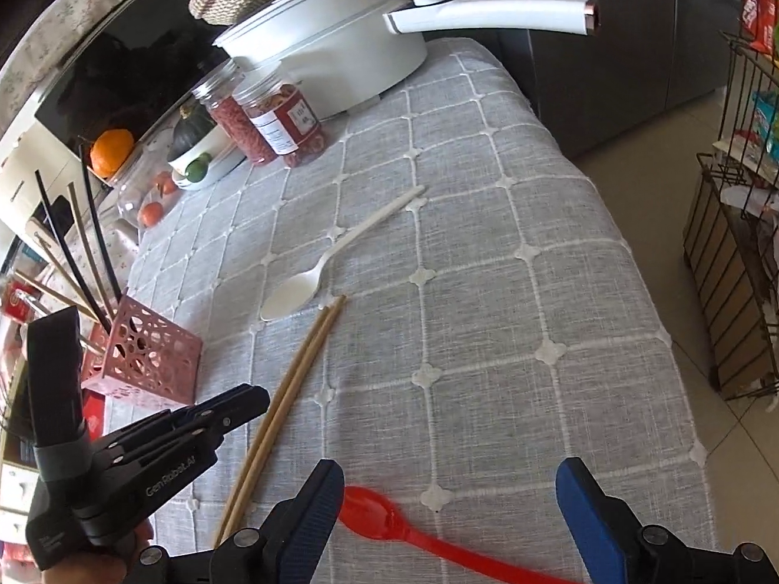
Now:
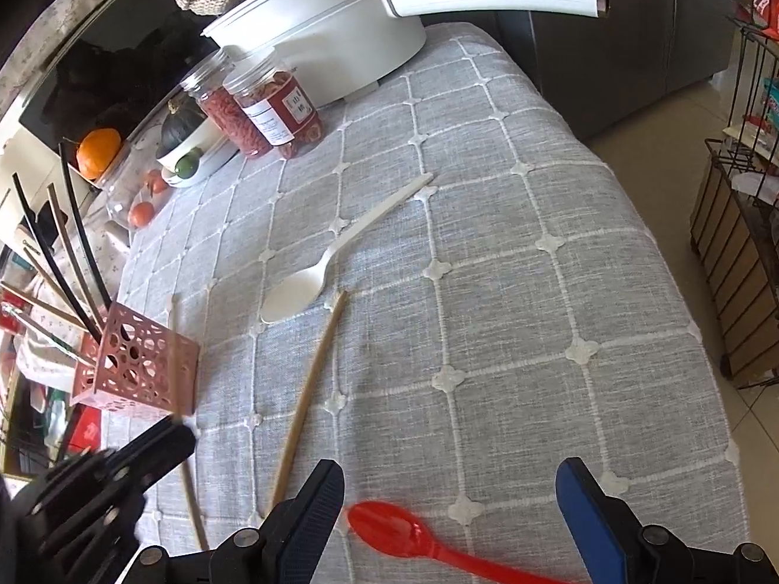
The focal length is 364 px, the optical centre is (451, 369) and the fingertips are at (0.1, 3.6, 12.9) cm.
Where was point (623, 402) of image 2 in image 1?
[588, 401]
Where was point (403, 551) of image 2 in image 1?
[378, 535]
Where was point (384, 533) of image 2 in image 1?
[362, 517]
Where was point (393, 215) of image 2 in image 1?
[385, 224]
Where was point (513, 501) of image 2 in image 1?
[480, 491]
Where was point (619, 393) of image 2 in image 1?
[584, 392]
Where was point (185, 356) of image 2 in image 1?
[188, 350]
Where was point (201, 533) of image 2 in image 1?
[195, 516]
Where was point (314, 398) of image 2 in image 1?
[304, 391]
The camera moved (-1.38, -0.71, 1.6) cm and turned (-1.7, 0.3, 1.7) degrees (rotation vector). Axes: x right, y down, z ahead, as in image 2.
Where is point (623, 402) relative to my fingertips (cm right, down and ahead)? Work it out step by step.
Match in image 1: (588, 401)
Lens distortion: too large to triangulate
Depth by eye ≈ 16.4 cm
Right of the camera ≈ 8.4 cm
Down from the camera ≈ 1.6 cm
Offset = (right, down, depth) - fingertips = (8.4, 1.6, 16.4) - (0.1, 3.6, 12.9) = (8.3, -2.0, 3.5) cm
Between the fingers? no
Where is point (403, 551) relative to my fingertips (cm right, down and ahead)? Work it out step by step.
Match in image 1: (378, 535)
Lens distortion: too large to triangulate
Depth by eye ≈ 16.6 cm
Right of the camera ≈ -2.5 cm
Down from the camera ≈ 9.2 cm
Offset = (right, down, depth) - fingertips = (-2.5, 9.2, 16.6) - (0.1, 3.6, 12.9) = (-2.6, 5.6, 3.7) cm
Between the fingers? no
